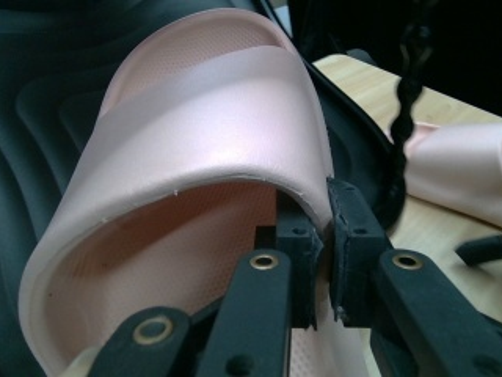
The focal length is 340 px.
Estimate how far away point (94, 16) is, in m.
0.258
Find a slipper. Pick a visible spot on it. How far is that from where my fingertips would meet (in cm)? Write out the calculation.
Where the fingertips would meet: pixel (310, 208), depth ≈ 11.2 cm
Slipper: pixel (476, 167), depth ≈ 30.9 cm
Ahead = object depth - fingertip depth = 30.9 - 11.2 = 19.7 cm
Right of the fingertips ≈ 17.1 cm
Down from the fingertips ≈ -2.6 cm
Distance = √(ahead² + right² + down²) = √(19.7² + 17.1² + (-2.6)²) = 26.2 cm
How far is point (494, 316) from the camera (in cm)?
26.9
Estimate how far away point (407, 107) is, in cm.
20.2
